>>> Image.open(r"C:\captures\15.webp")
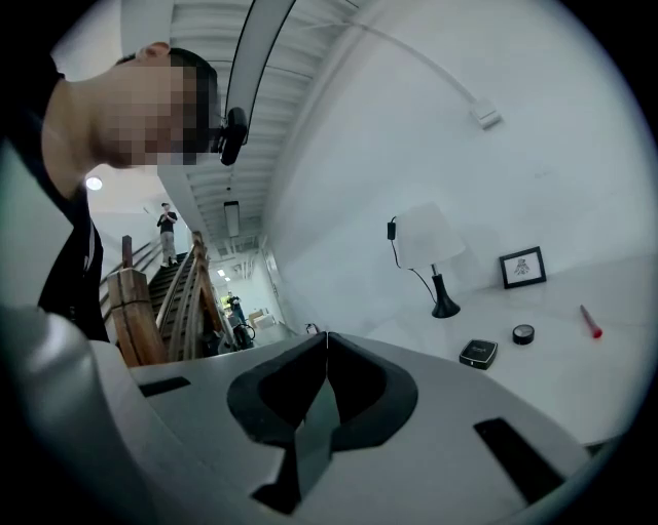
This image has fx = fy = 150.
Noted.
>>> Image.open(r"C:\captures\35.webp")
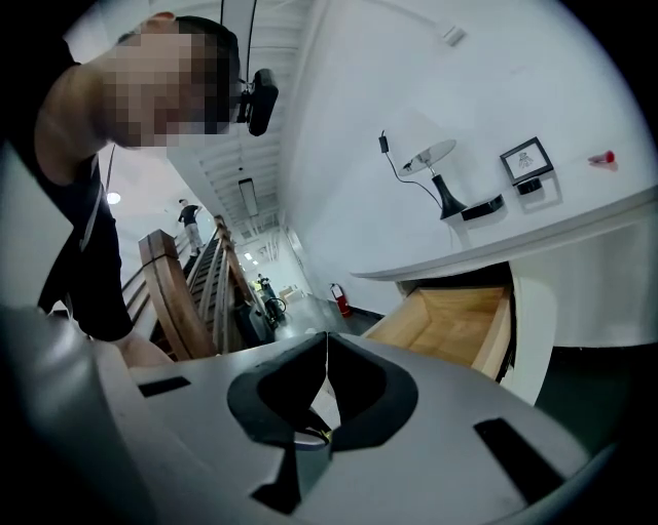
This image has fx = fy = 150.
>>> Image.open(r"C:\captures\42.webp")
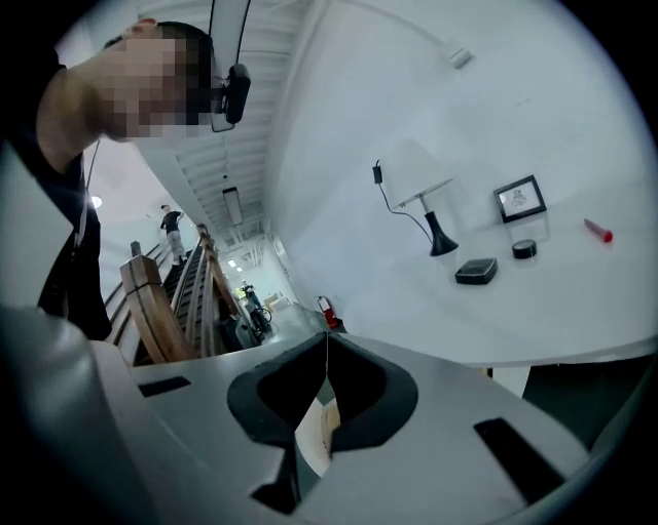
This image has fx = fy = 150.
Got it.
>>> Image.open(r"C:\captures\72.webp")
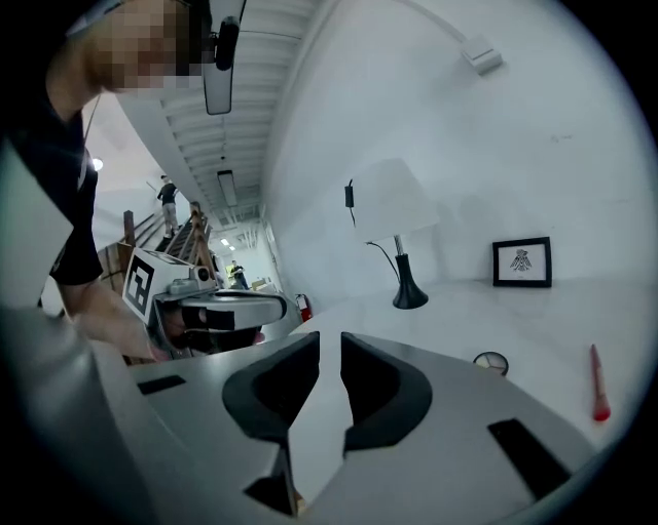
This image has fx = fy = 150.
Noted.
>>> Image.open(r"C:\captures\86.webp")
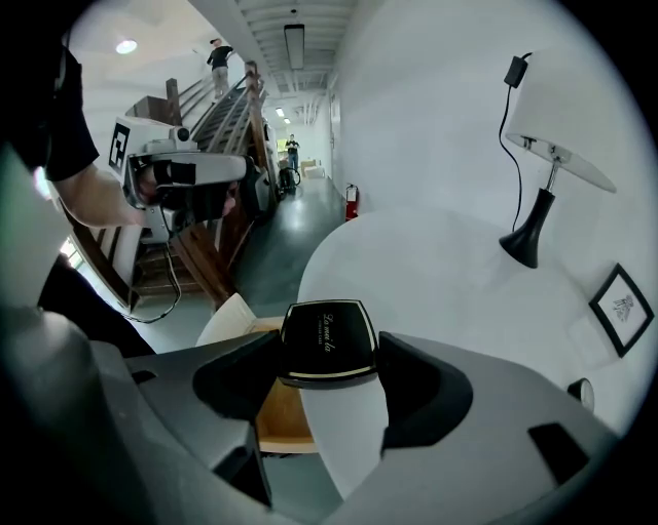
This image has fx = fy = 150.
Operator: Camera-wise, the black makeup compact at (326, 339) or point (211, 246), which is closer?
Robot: The black makeup compact at (326, 339)
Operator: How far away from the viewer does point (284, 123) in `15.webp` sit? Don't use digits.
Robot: One hundred thirty centimetres
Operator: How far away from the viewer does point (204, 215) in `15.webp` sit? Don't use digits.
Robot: Two hundred thirty-one centimetres
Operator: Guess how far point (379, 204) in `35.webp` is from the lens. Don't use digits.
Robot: Ninety-one centimetres
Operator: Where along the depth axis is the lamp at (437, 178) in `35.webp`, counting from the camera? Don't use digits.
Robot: Forty centimetres
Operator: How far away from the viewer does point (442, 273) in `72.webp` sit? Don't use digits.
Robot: Forty-four centimetres
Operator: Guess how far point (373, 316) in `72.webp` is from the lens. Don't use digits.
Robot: Thirty-nine centimetres
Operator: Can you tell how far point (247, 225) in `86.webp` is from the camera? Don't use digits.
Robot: One hundred seventy centimetres
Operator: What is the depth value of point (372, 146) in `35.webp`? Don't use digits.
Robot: Seventy-five centimetres
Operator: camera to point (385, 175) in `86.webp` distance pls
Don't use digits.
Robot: One hundred five centimetres
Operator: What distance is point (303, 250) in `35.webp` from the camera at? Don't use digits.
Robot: Three hundred ten centimetres
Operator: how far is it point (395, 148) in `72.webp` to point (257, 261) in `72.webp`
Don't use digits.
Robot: Four hundred sixty-one centimetres
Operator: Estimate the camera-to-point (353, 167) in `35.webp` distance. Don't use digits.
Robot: Ninety-six centimetres
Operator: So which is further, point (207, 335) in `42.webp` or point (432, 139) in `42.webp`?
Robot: Point (207, 335) in `42.webp`
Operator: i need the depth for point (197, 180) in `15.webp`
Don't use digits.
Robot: One hundred fifty-three centimetres
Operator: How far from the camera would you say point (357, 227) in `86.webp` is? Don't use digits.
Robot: Twenty-seven centimetres
